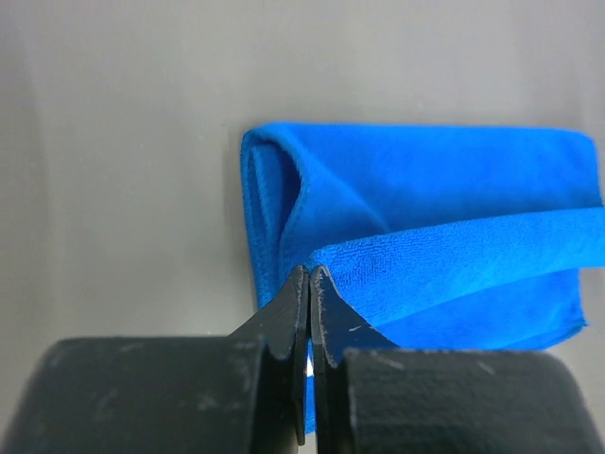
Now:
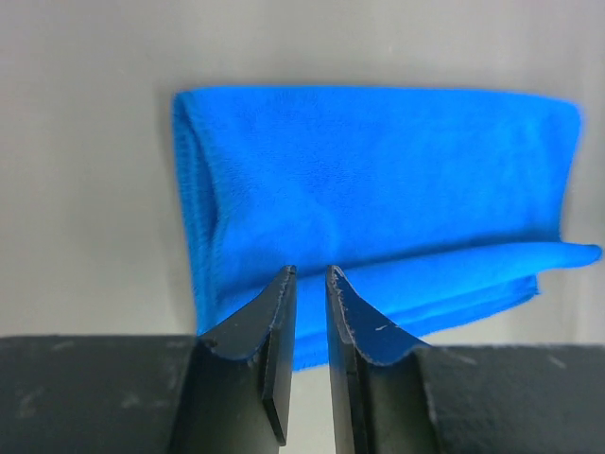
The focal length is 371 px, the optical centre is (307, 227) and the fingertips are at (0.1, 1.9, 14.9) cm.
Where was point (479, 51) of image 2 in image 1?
[493, 102]
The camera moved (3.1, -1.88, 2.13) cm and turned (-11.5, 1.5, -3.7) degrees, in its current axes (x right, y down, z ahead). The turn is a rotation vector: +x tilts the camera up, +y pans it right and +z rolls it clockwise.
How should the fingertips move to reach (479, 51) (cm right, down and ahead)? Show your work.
Match in image 1: (493, 102)
Lens distortion: small
Without the rotation = (493, 102) rotated by (11.5, -1.5, 3.7) degrees = (508, 28)
Shift in x = 508 − 479 = 29 px
Pixels from centre = 508 − 307 = 201 px
Depth = (focal length × move right − pixels from centre × move ahead) / shift = (371 × 3.1 − 201 × 2.13) / 29 = (1150.1 − 428.13) / 29 = 721.97 / 29 = 24.9 cm
Right of the camera ≈ 11.7 cm
Down from the camera ≈ -12.0 cm
From the fingertips = (right, down, depth) − fingertips = (11.7, -12.0, 24.9) − (0.1, 1.9, 14.9) = (11.6, -13.9, 10.0) cm
Between the fingers? no
